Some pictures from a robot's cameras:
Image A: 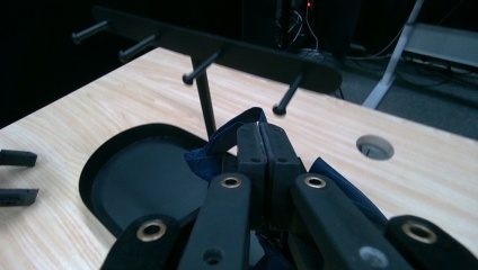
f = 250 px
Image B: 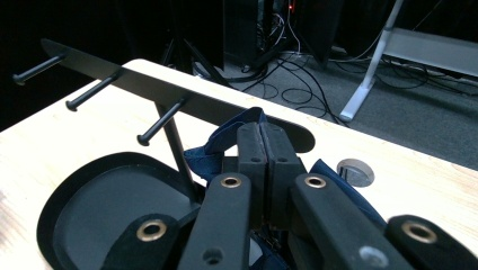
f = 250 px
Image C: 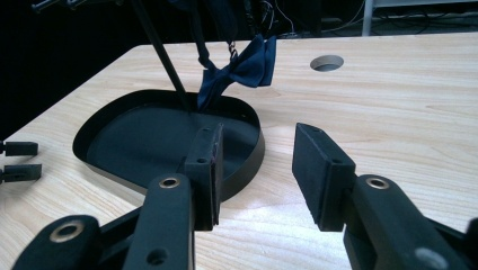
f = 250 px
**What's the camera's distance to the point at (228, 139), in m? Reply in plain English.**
The point at (228, 139) sits 0.31 metres from the camera.

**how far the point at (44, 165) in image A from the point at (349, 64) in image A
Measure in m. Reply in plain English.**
Taking depth into account, the point at (44, 165) in image A and the point at (349, 64) in image A are 1.80 metres apart.

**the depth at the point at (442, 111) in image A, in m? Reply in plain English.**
The range from the camera to the point at (442, 111) in image A is 1.31 metres.

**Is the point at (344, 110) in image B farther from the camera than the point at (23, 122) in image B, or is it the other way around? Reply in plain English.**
Of the point at (344, 110) in image B and the point at (23, 122) in image B, the more distant from the viewpoint is the point at (344, 110) in image B.

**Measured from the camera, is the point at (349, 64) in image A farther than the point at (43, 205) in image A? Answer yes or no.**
Yes

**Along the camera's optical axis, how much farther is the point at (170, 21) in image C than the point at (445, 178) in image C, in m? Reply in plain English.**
Measured from the camera, the point at (170, 21) in image C sits behind the point at (445, 178) in image C by 1.23 metres.

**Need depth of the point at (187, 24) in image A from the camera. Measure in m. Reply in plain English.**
Along the camera's viewing axis, the point at (187, 24) in image A is 1.41 metres out.

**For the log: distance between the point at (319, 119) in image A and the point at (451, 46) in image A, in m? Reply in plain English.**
The distance of the point at (319, 119) in image A from the point at (451, 46) in image A is about 1.31 metres.

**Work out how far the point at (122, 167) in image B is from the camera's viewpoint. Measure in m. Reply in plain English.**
The depth of the point at (122, 167) in image B is 0.36 metres.

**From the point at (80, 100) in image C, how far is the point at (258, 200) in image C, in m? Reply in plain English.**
Going straight from the point at (80, 100) in image C to the point at (258, 200) in image C covers 0.48 metres.

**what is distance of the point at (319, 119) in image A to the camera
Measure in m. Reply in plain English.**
The depth at the point at (319, 119) in image A is 0.40 metres.

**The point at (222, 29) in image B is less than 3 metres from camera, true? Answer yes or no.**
Yes

